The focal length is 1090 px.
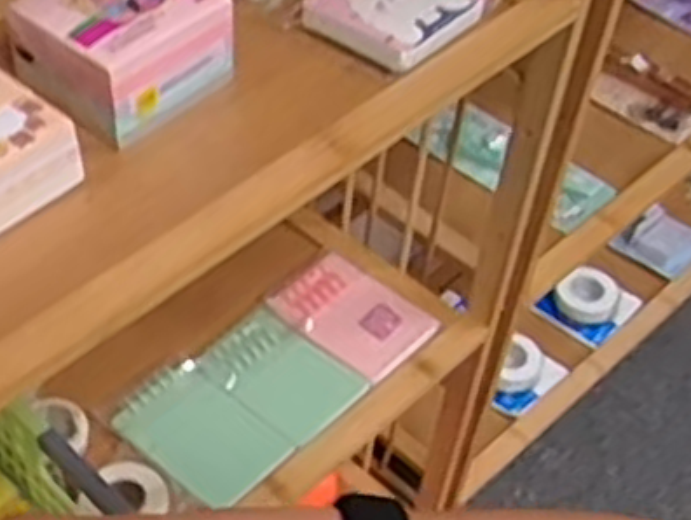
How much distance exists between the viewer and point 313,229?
0.879 meters

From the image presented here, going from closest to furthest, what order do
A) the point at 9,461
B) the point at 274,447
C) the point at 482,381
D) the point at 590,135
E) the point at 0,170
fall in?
1. the point at 0,170
2. the point at 9,461
3. the point at 274,447
4. the point at 482,381
5. the point at 590,135

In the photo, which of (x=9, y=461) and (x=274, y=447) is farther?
(x=274, y=447)

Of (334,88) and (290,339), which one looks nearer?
(334,88)

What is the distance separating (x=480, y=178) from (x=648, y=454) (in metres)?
0.462

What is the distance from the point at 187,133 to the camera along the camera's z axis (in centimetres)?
54.2

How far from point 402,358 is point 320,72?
280 mm

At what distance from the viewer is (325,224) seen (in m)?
0.880

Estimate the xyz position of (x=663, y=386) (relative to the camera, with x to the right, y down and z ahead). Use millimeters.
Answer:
(369, 150, 1334)

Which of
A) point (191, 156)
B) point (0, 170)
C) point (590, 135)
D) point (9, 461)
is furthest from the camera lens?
point (590, 135)

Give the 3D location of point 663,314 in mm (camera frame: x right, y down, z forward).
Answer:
(348, 62, 1262)

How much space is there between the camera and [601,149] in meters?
1.063

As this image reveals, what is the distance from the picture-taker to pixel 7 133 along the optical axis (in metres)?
0.458

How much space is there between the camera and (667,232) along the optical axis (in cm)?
136.0

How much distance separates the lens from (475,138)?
98.5 centimetres

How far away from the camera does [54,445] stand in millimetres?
611

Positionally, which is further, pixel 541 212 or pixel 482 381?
pixel 482 381

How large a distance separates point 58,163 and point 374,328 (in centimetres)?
37.5

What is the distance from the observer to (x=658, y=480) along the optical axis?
122.4cm

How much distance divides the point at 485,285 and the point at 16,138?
0.424m

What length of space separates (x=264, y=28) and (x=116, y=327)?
0.744 ft

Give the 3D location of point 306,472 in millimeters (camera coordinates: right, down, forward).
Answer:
(-26, 139, 709)

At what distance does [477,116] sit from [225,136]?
47.0cm
